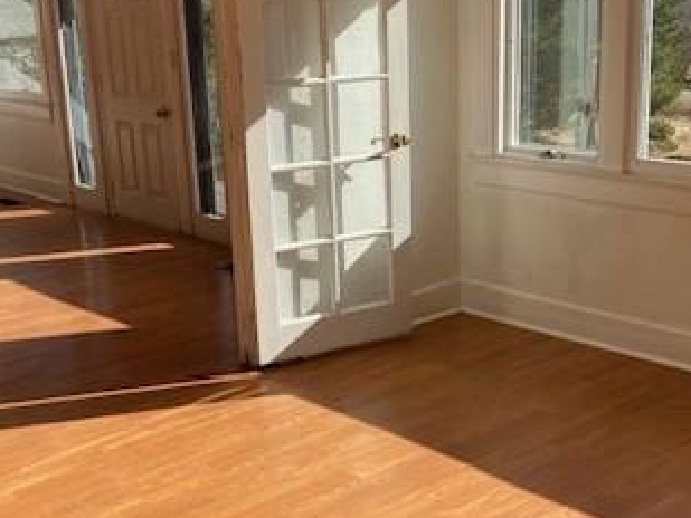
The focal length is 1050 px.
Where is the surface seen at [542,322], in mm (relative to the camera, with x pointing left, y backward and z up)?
(-971, -5193, -316)

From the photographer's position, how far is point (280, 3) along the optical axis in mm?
4534

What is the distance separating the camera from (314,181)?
4.78m

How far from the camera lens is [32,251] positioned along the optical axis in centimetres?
713

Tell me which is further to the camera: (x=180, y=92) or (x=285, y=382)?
(x=180, y=92)

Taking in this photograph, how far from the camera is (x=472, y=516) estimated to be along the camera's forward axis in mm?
3393

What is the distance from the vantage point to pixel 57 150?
8.70 metres

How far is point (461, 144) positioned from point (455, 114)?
15cm

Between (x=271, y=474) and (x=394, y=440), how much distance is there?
1.70ft

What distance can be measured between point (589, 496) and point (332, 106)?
6.97 feet

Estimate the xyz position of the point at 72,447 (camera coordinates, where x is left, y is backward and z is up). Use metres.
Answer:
(1.06, -4.02, -0.73)

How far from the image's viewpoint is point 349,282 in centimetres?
497

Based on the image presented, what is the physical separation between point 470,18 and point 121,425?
258 cm

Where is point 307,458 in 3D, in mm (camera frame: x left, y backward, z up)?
(141, -3849, -741)

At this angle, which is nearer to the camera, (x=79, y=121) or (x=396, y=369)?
(x=396, y=369)

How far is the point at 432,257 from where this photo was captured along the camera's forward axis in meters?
5.41

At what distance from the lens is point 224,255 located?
6875 mm

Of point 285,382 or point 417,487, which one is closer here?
point 417,487

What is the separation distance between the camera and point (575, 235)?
16.3ft

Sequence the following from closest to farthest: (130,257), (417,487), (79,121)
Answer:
(417,487) → (130,257) → (79,121)

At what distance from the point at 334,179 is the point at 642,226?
4.57ft

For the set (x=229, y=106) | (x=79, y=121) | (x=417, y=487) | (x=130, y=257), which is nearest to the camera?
(x=417, y=487)

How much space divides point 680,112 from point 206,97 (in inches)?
144
